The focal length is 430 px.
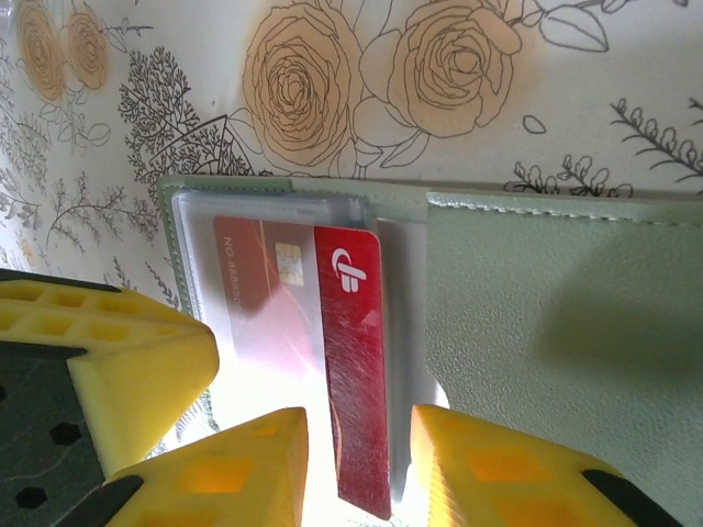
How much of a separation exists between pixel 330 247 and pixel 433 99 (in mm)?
39

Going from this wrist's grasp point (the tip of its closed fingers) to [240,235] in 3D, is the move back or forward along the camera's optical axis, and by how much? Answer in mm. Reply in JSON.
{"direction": "forward", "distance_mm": 24}

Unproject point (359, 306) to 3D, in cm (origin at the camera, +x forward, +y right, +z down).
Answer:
(10.1, 0.1, 1.0)

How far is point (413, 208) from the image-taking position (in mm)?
99

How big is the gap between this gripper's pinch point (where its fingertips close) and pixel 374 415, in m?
0.02

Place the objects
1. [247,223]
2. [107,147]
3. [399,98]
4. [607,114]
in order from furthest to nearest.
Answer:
[107,147] → [247,223] → [399,98] → [607,114]

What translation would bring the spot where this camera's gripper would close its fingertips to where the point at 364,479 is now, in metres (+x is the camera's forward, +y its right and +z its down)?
(0.027, 0.001, 0.025)

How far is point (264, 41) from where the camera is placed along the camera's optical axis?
4.33 inches

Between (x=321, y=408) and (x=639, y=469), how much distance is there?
0.08 m

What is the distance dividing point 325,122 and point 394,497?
4.11 inches

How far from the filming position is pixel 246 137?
0.12 meters

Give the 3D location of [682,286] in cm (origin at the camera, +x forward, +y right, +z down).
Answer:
(7.3, 5.7, 0.4)

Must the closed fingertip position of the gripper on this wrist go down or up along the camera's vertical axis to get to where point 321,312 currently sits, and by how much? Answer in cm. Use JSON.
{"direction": "up", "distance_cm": 2.3}

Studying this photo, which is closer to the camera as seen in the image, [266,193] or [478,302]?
[478,302]

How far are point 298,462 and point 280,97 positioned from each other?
0.288ft

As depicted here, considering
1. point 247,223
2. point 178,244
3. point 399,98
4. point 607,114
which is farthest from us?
point 178,244

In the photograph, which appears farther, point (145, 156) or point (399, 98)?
point (145, 156)

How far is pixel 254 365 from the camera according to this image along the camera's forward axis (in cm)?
13.5

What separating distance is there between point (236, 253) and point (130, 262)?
9.8 cm

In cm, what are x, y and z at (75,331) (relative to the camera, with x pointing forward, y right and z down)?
(10.3, -6.8, 1.7)

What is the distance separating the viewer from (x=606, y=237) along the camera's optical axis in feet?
0.26

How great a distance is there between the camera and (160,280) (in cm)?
17.9

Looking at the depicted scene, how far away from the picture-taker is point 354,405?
11.3 cm

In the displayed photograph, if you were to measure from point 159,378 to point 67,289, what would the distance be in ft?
0.15

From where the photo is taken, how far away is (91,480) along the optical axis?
3.95 inches

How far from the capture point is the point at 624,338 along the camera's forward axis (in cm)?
8.1

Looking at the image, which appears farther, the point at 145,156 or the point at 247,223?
the point at 145,156
